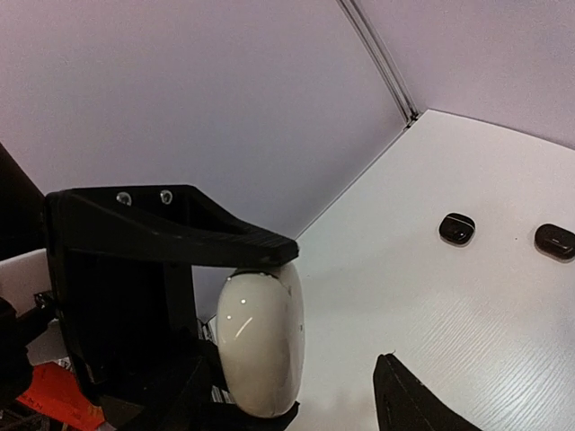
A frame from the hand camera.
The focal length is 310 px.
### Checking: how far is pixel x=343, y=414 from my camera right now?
34.6 cm.

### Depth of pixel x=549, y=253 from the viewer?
29.9 cm.

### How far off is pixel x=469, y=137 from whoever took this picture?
51.1 cm.

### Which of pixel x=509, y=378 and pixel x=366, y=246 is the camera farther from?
Pixel x=366, y=246.

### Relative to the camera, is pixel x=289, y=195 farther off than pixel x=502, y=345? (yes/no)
Yes.

